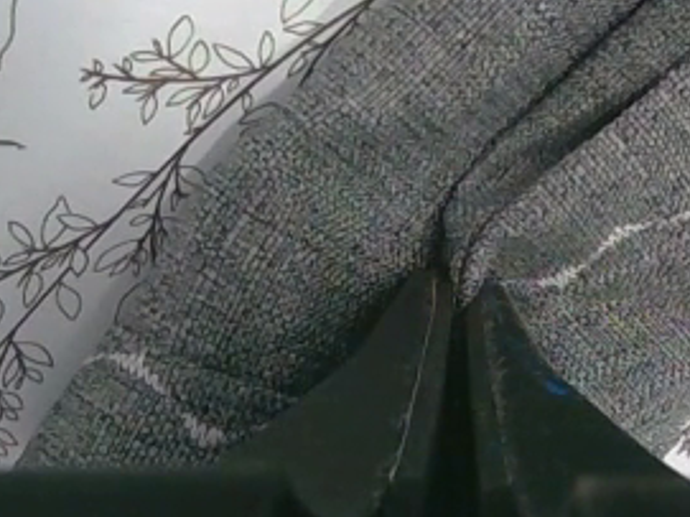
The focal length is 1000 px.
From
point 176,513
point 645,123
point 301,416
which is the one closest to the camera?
point 176,513

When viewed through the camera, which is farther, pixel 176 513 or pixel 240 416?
pixel 240 416

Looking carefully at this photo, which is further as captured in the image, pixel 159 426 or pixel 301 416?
pixel 159 426

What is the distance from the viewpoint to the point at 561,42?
0.130 m

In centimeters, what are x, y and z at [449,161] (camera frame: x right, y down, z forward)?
(1.4, -1.3, 13.2)

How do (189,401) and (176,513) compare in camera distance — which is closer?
(176,513)

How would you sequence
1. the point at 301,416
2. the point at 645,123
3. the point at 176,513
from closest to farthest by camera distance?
the point at 176,513 < the point at 301,416 < the point at 645,123

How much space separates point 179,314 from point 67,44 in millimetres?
35

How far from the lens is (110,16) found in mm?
117

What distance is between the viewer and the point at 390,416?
3.71 inches

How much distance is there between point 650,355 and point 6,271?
91 millimetres

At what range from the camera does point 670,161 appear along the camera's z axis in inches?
5.11

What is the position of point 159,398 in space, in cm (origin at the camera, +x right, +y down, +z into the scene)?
(-2.3, 1.7, 13.0)

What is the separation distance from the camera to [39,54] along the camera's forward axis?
0.115 meters

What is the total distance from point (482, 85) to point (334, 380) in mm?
47

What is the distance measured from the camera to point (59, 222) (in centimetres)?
12.5

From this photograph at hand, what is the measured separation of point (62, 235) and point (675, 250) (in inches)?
3.22

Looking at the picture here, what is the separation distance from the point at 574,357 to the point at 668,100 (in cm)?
4.1

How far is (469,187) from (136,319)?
1.80 inches

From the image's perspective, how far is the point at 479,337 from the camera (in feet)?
0.387

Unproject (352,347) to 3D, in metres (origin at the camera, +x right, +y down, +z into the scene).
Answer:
(0.001, 0.012, 0.139)

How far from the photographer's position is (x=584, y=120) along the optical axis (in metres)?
0.131

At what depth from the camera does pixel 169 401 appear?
0.131 meters
